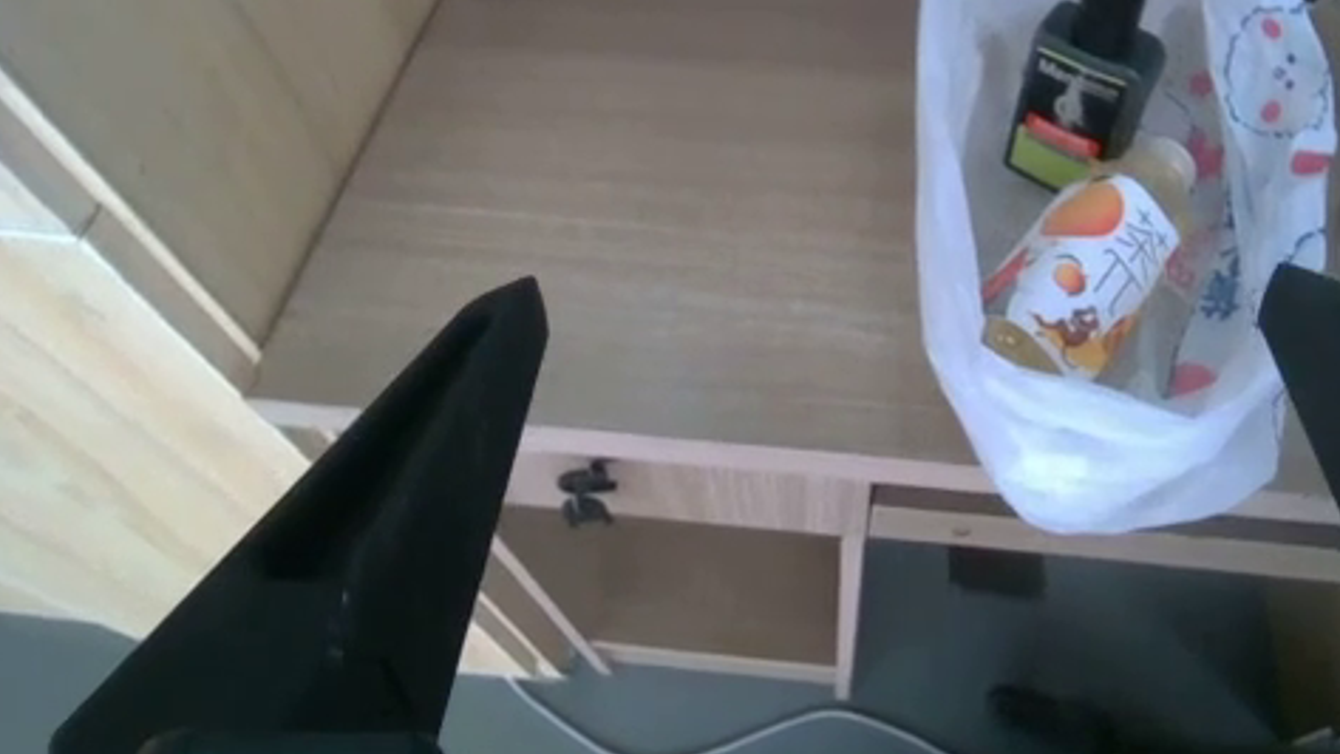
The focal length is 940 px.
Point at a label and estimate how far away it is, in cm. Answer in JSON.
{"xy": [1069, 109], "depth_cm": 47.2}
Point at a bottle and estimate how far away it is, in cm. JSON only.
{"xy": [1100, 58], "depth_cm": 44.5}
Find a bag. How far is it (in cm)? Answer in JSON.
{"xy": [1106, 457], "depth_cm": 36.5}
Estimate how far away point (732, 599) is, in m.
0.95
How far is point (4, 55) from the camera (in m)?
0.33
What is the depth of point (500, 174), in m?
0.53
